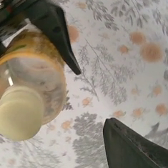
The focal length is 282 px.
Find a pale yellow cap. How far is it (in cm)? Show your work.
Location: (19, 116)
Edge pixels: (10, 139), (30, 88)
Span in the image = sqrt((30 - 10)**2 + (139 - 88)**2) = 55 px
Real span ~ 3.5 cm
Depth = focal length * real span / span in the image = 282 * 3.5 / 55 = 17.9 cm
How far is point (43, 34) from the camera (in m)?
0.281
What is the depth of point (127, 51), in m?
0.561
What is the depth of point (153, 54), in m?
0.550
